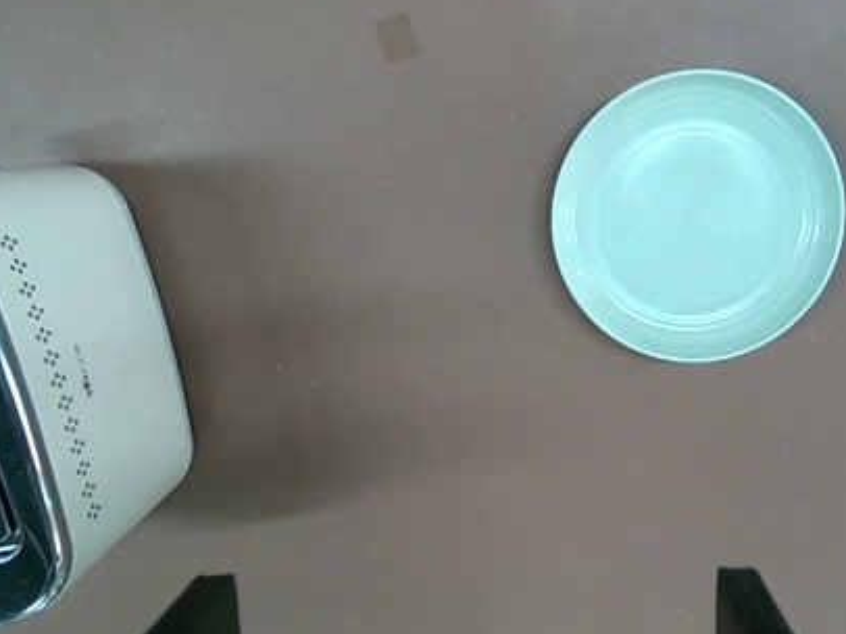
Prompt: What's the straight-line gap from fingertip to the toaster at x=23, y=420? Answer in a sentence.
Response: The separation between the fingertips and the toaster at x=23, y=420 measures 0.360 m.

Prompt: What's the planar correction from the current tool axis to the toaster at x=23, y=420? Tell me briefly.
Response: Move 0.256 m to the left and 0.031 m down.

